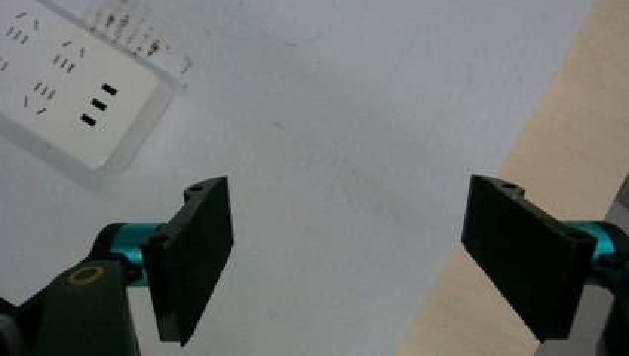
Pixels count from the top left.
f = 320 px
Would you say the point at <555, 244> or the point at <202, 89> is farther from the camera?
point at <202, 89>
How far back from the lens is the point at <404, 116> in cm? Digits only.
27.5
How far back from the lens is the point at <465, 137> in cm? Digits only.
27.4
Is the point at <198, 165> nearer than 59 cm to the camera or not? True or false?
True.
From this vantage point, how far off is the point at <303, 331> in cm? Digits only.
25.9
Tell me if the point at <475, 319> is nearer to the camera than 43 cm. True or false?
True.
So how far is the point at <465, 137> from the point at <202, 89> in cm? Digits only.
22.7
